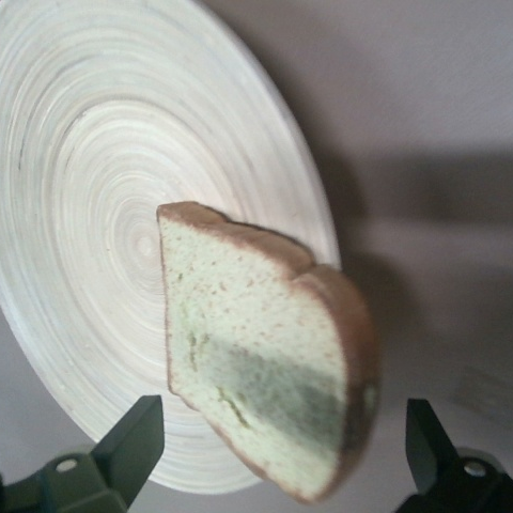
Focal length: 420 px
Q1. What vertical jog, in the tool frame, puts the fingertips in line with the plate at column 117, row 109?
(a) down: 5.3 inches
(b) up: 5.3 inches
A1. b

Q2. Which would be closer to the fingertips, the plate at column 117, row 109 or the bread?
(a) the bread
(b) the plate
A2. a

